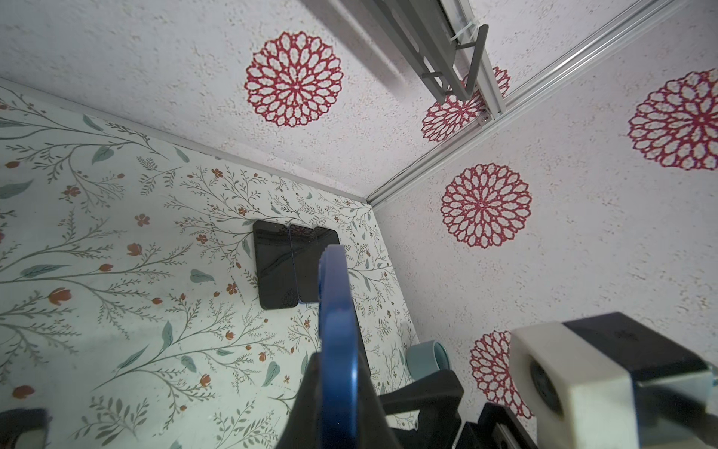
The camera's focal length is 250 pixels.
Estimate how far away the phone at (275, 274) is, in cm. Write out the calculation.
True size: about 14.1 cm
Endpoints: (270, 222), (279, 308)
Size in the image = sqrt((279 - 270)^2 + (308 - 222)^2) = 86 px
Distance = focal length * true size / size in the image = 250 * 14.1 / 86 = 41.0 cm
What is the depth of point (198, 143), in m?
0.44
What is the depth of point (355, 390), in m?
0.06
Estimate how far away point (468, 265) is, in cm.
66.2
